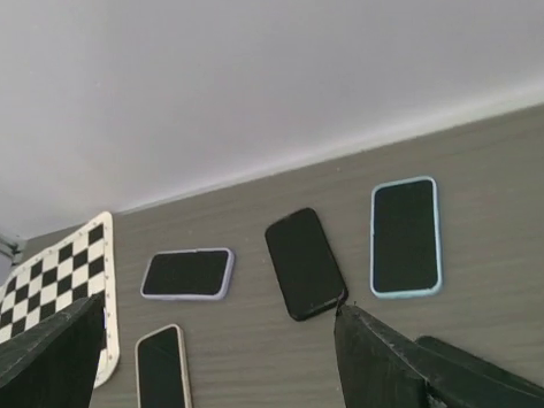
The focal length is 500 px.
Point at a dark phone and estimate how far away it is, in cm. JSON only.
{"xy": [303, 258], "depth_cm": 63.4}
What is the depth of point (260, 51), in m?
0.59
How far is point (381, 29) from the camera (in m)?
0.55
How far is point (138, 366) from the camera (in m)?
0.69
